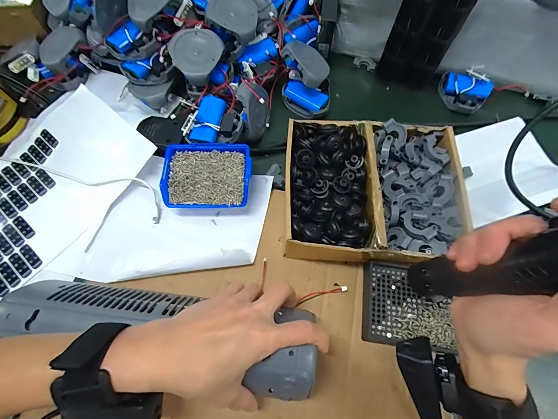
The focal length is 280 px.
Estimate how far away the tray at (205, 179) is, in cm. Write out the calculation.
Opposite edges: (161, 175), (251, 175)
Real size ≈ 12.0 cm
Size in pixels = 251 - 161 = 90 px
Distance from the camera = focal length · real size / size in pixels = 280 · 12.0 / 90 = 37.3 cm
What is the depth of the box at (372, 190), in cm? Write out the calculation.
Opposite edges: (285, 190), (467, 191)
Real size ≈ 22.6 cm
Size in pixels = √((467 - 285)² + (191 - 190)²) = 182 px
Distance from the camera = focal length · real size / size in pixels = 280 · 22.6 / 182 = 34.8 cm
